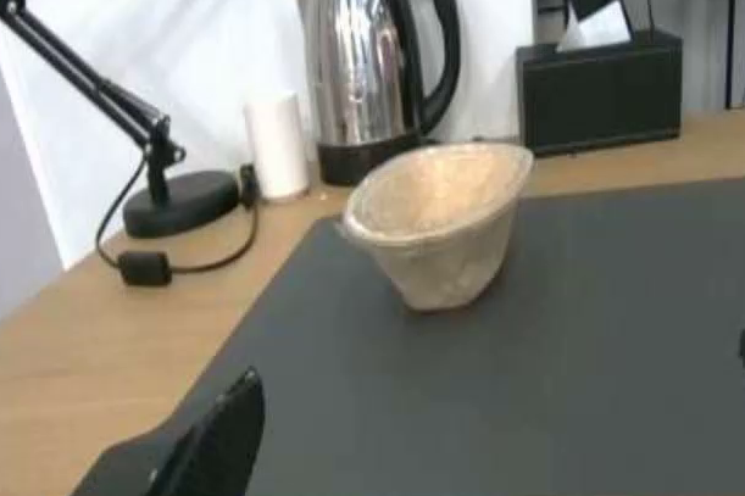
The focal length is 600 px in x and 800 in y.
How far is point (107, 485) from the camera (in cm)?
8.8
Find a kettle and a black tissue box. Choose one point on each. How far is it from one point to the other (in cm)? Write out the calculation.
Kettle: pixel (374, 110), depth ≈ 75.4 cm
Black tissue box: pixel (615, 95), depth ≈ 75.4 cm
Gap across the image ≈ 30.4 cm
Depth gap = 75.4 - 75.4 = 0.0 cm
Distance = √(gap across the image² + depth gap²) = √(30.4² + 0.0²) = 30.4 cm
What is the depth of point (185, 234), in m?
0.721
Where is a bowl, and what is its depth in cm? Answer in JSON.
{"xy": [444, 248], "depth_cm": 40.2}
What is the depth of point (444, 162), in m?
0.567
